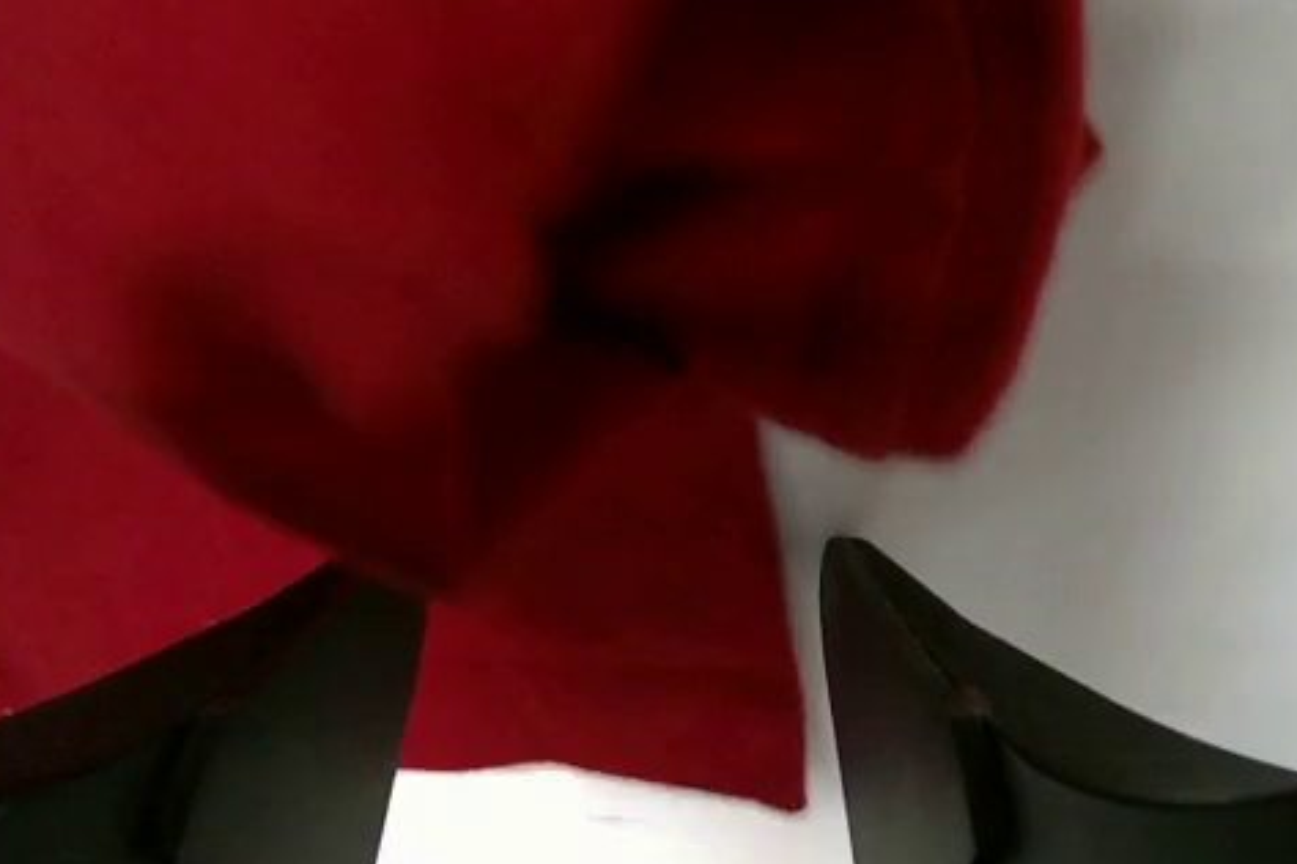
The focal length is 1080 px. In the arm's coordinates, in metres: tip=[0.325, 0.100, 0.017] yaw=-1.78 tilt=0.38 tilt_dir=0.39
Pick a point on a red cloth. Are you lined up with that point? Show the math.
Red cloth: at (741, 176)
Spot straight below the gripper: (627, 551)
Offset right in the picture ≈ 0.014 m
Offset up in the picture ≈ 0.056 m
Picture right, in the arm's axes = (cos(yaw), sin(yaw)) = (cos(-1.78), sin(-1.78)) = (-0.208, -0.978)
Picture up, in the arm's axes = (-sin(yaw), cos(yaw)) = (0.978, -0.208)
Move = offset right × picture right + offset up × picture up = 0.014 × (-0.208, -0.978) + 0.056 × (0.978, -0.208) = (0.052, -0.025) m
New position = tip + move = (0.325, 0.100) + (0.052, -0.025) = (0.377, 0.075) m
Distance to move = √(0.052² + (-0.025)²) = 0.058 m
Lined up (within 0.02 m)? 0.058 ≥ 0.02, so no
